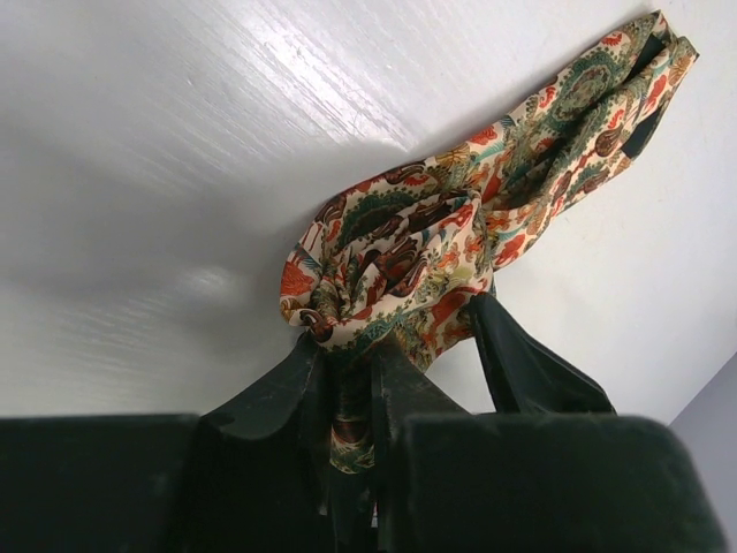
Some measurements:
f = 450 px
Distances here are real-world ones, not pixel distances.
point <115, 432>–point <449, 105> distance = 0.16 m
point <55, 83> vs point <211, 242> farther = point <211, 242>
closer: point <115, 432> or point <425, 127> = point <115, 432>
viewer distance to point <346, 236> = 0.16 m
